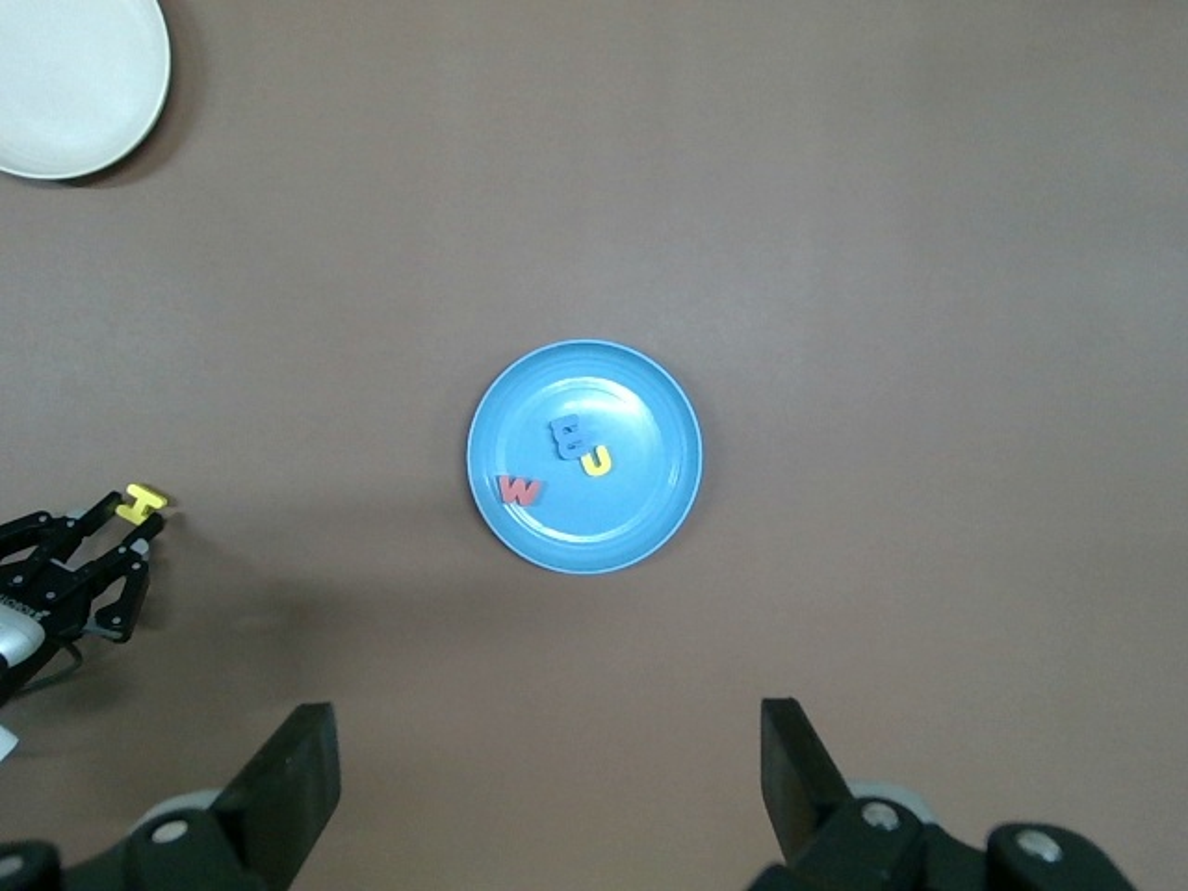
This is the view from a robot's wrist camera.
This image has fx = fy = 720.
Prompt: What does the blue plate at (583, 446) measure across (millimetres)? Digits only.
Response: 195

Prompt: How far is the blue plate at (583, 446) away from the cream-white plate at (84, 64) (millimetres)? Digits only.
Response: 511

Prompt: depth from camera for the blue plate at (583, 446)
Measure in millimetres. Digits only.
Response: 619

